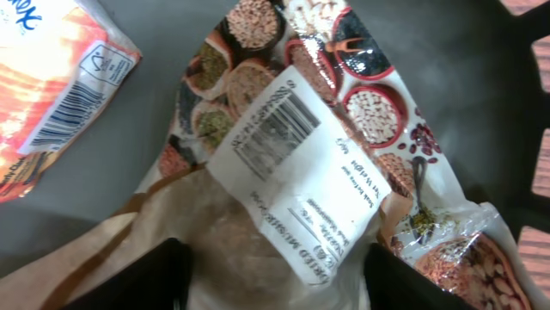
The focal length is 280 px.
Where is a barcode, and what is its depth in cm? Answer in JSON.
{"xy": [262, 143], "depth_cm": 8.0}
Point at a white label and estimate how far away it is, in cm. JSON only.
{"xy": [106, 63], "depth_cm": 9.1}
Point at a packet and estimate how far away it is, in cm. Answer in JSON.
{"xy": [70, 57], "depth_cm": 8.3}
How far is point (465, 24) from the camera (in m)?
0.110
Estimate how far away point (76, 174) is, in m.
0.108
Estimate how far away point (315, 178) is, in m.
0.079
